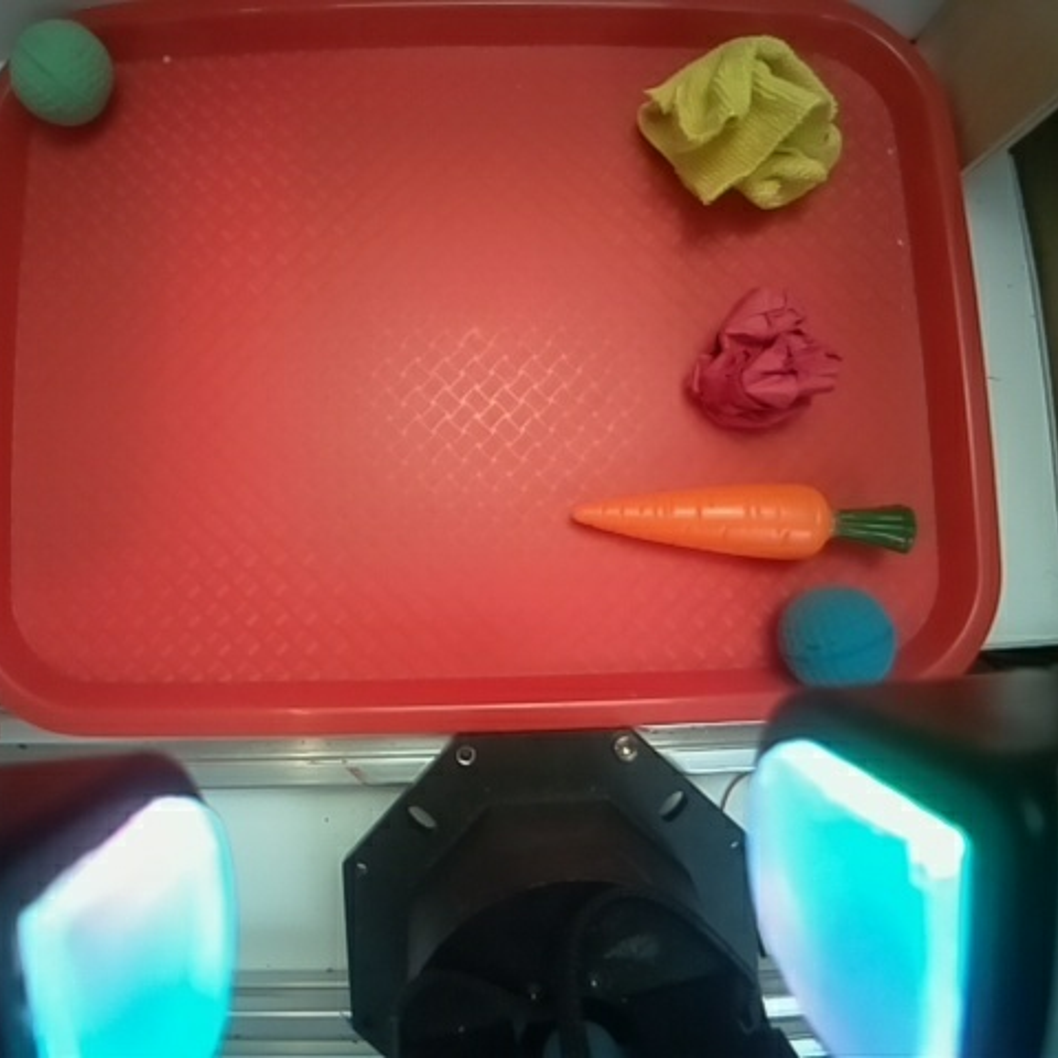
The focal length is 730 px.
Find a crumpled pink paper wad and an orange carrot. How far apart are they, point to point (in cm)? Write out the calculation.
Crumpled pink paper wad: at (763, 364), depth ~ 25.6 cm
Orange carrot: at (719, 523), depth ~ 27.0 cm
Offset across the image ~ 5.7 cm
Depth offset = 27.0 - 25.6 = 1.4 cm
Straight-line distance = sqrt(offset across the image**2 + depth offset**2) = sqrt(5.7**2 + 1.4**2) = 5.9 cm
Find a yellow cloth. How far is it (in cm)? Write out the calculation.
Location: (746, 122)
Edges: (698, 60), (797, 198)
Span in the image = sqrt((797 - 698)**2 + (198 - 60)**2) = 170 px
Real span ~ 6.5 cm
Distance = focal length * real span / span in the image = 730 * 6.5 / 170 = 27.9 cm
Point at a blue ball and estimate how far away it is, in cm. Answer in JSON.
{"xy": [838, 631], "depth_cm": 24.9}
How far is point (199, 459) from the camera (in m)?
0.29
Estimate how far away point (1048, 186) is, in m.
0.29
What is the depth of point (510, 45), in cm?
29.9
